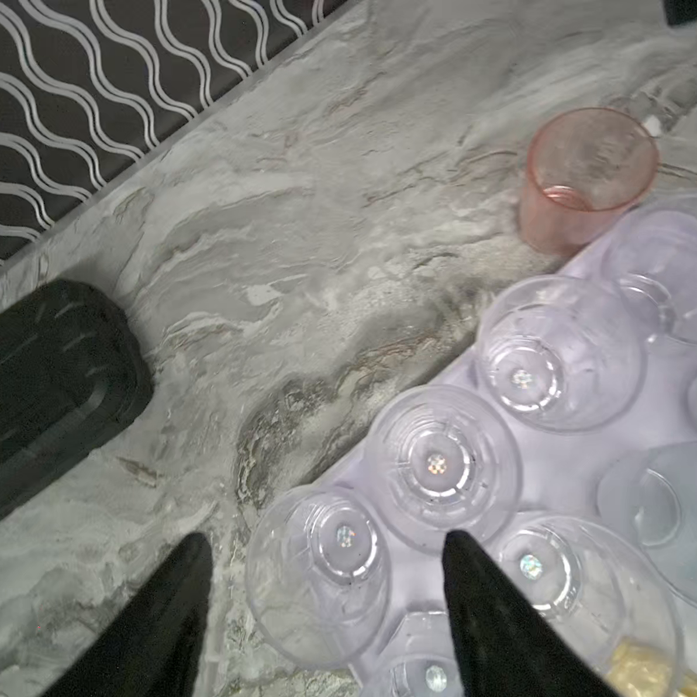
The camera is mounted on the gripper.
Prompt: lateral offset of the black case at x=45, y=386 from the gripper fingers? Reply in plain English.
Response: The lateral shift required before the jaws line up with the black case at x=45, y=386 is 23.6 cm left.

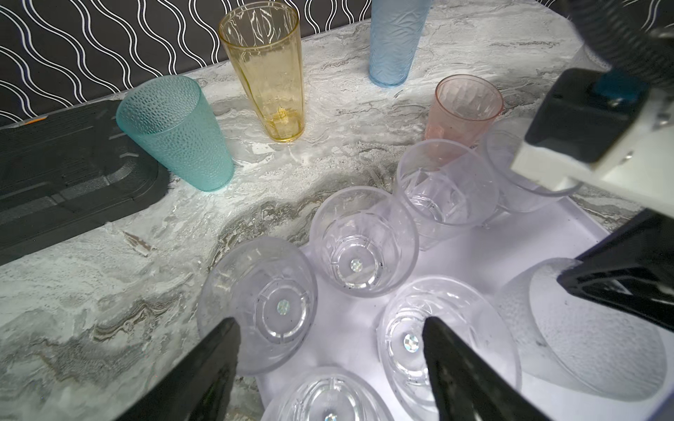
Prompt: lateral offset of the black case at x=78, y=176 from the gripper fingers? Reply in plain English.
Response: The lateral shift required before the jaws line up with the black case at x=78, y=176 is 26.8 cm left.

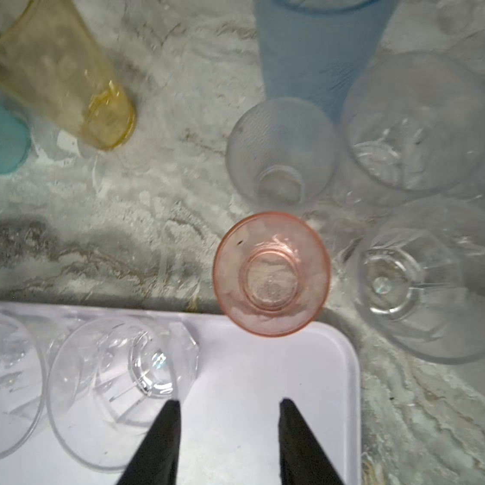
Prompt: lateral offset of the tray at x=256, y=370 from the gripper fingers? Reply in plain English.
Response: The lateral shift required before the jaws line up with the tray at x=256, y=370 is 1.9 cm right.

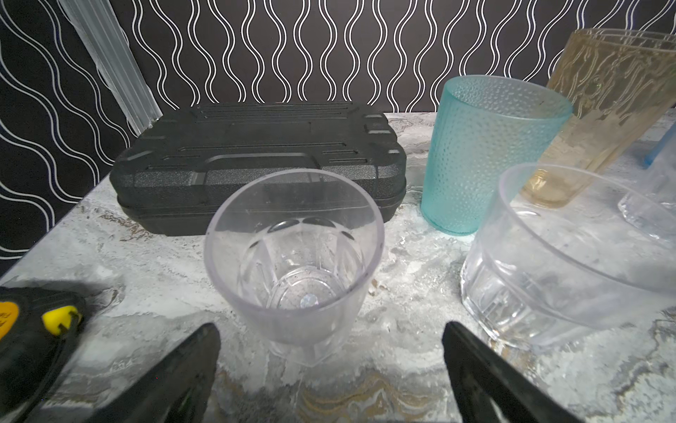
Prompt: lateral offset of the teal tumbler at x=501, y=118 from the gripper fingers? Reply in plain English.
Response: The lateral shift required before the jaws line up with the teal tumbler at x=501, y=118 is 10.1 cm right.

